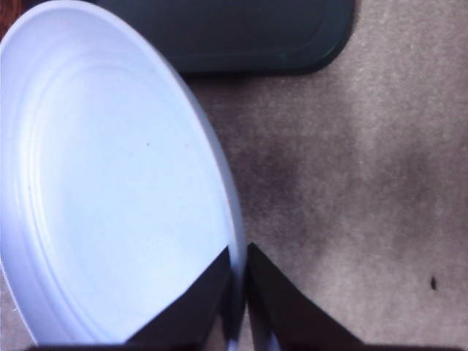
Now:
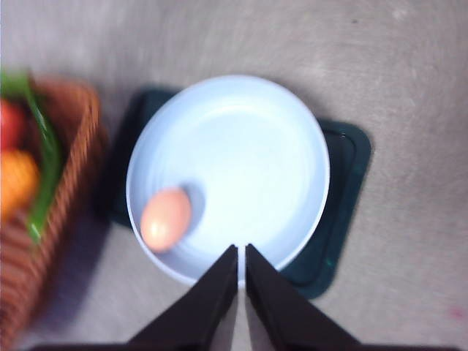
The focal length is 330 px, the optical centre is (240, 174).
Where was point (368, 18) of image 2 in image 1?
out of view
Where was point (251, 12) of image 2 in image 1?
out of view
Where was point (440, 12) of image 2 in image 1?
out of view
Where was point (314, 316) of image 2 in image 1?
on the gripper
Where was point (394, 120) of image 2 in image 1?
out of view
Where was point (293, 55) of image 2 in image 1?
out of view
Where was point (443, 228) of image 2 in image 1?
out of view
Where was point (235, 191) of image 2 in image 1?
out of view
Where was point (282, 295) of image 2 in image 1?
on the gripper
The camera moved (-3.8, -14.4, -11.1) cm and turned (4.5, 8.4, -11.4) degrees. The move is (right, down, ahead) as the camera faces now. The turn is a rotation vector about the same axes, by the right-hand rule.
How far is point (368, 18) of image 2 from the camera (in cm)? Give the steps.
In image 1: out of view, so can't triangulate
Depth ≈ 32.7 cm
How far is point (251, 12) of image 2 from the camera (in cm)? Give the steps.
In image 1: out of view, so can't triangulate
Depth ≈ 36.9 cm
